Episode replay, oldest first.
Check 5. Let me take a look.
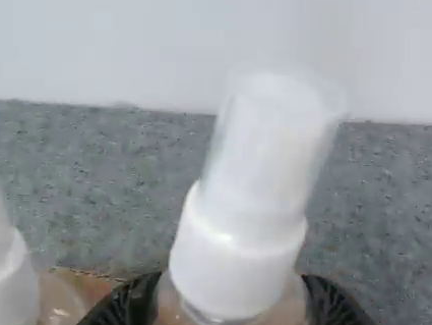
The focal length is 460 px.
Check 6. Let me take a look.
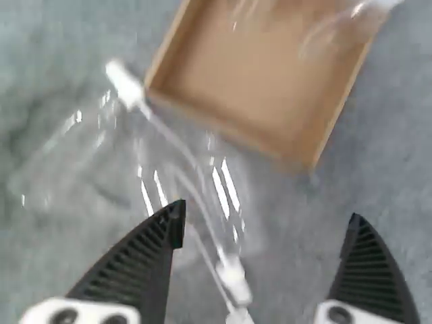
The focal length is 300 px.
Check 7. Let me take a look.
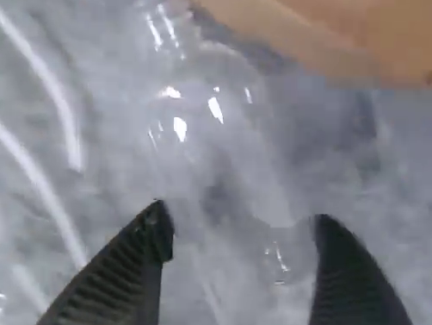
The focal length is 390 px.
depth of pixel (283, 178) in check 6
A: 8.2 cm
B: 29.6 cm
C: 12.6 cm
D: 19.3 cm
B: 29.6 cm

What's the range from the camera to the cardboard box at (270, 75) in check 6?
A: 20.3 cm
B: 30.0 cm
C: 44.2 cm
B: 30.0 cm

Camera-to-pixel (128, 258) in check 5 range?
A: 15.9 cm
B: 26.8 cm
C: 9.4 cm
B: 26.8 cm

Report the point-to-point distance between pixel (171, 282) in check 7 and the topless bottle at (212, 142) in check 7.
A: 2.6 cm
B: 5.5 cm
B: 5.5 cm

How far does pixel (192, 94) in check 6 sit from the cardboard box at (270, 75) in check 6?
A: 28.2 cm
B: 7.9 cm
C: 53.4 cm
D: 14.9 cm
B: 7.9 cm

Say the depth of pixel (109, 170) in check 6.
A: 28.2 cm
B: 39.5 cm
A: 28.2 cm

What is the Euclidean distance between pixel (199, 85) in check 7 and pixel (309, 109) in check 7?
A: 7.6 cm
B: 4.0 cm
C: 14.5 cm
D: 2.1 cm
B: 4.0 cm

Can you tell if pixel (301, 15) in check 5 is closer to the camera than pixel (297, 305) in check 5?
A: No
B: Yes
A: No

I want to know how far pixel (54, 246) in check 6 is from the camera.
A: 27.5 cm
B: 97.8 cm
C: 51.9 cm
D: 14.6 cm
A: 27.5 cm

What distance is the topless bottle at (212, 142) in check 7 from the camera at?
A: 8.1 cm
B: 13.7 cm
B: 13.7 cm

